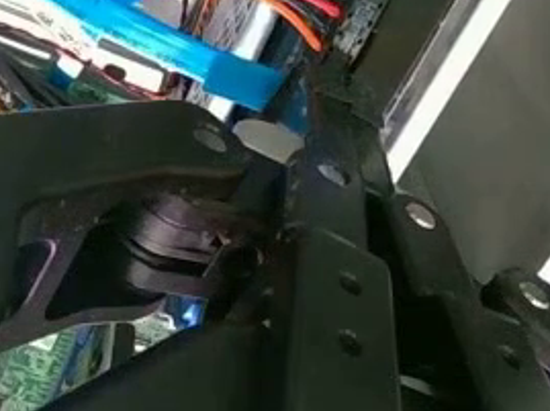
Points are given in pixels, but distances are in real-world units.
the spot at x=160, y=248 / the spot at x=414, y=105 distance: 7.7 centimeters.
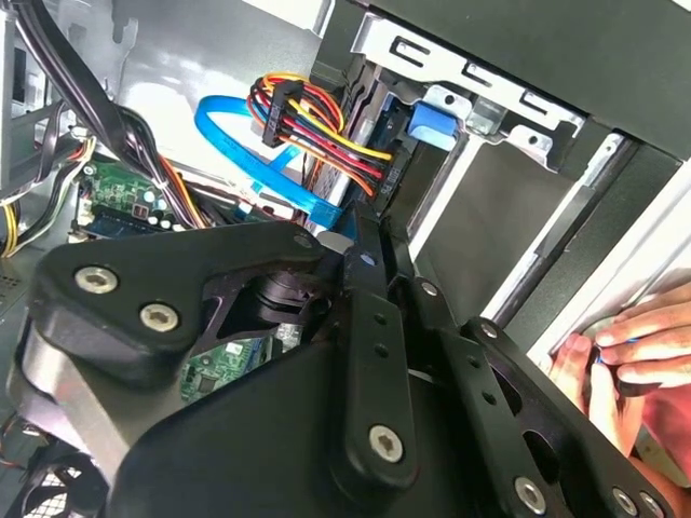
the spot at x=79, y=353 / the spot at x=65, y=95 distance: 14.8 centimeters.
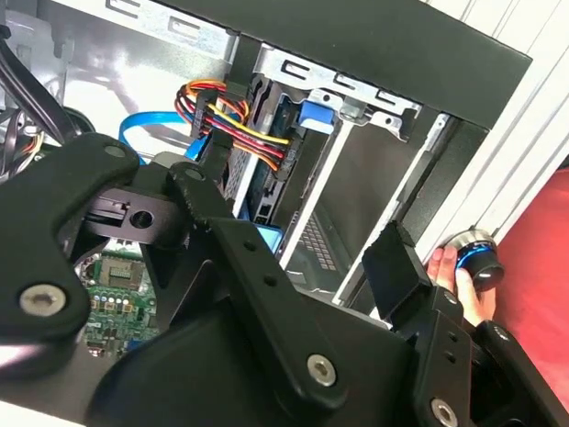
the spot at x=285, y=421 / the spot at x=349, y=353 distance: 2.3 centimeters.
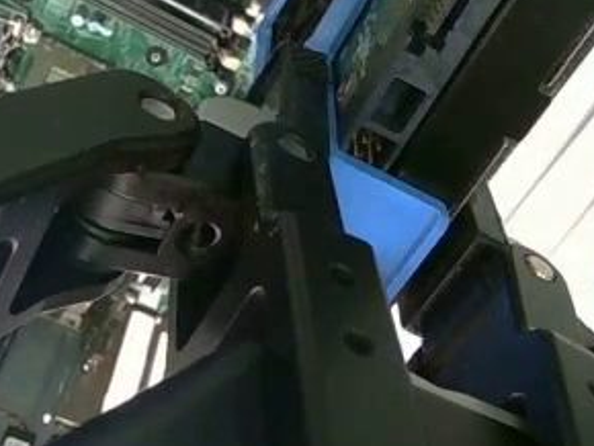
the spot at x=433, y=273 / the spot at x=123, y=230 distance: 5.4 centimeters.
